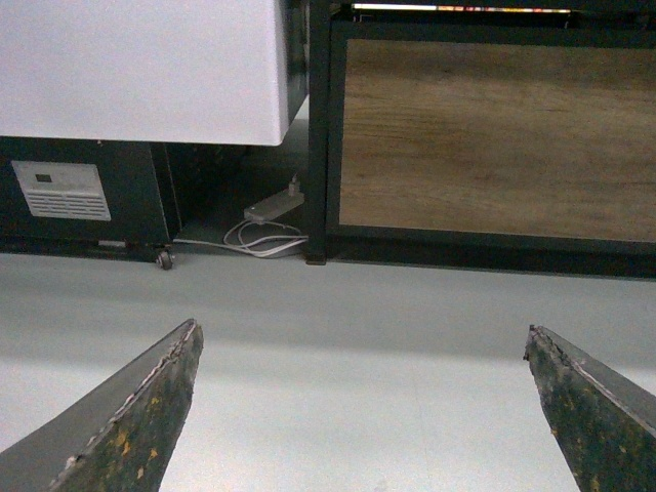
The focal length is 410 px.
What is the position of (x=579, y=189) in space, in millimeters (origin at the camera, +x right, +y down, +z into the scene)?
(575, -140, 924)

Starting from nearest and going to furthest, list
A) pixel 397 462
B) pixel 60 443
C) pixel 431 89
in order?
pixel 60 443
pixel 397 462
pixel 431 89

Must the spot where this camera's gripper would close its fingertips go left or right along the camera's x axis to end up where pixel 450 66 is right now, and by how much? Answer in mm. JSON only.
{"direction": "right", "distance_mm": 237}

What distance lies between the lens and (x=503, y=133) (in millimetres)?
873

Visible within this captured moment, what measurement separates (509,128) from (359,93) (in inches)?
12.99

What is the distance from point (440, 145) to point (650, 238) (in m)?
0.58

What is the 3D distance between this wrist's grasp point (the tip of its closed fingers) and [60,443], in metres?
0.06

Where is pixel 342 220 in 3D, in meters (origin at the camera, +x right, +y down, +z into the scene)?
(0.038, -0.073, 1.015)

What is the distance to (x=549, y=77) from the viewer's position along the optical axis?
0.80 m

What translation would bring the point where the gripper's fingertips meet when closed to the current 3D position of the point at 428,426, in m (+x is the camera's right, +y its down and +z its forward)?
(0.164, 0.280, 0.592)

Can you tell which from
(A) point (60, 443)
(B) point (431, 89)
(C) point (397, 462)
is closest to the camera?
(A) point (60, 443)

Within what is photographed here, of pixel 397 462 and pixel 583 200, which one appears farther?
pixel 583 200

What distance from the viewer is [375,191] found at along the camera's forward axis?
0.97 m

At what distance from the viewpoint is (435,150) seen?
2.966 ft

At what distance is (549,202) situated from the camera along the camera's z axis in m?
0.95

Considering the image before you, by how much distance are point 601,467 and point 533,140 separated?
93.4 cm

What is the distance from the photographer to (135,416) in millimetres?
71

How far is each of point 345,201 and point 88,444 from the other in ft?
3.09

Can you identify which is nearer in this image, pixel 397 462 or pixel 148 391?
pixel 148 391

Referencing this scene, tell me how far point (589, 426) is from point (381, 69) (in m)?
0.85

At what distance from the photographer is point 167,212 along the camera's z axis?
40.52 inches

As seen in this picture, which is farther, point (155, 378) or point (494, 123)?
point (494, 123)

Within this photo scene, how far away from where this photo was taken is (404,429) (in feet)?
2.27

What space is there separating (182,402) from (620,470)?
86 millimetres

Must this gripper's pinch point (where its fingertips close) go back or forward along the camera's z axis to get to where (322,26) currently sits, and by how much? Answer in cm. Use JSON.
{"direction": "forward", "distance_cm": 69.4}

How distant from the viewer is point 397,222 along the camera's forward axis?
1008 mm

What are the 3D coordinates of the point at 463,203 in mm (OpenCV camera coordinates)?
(323, -112, 968)
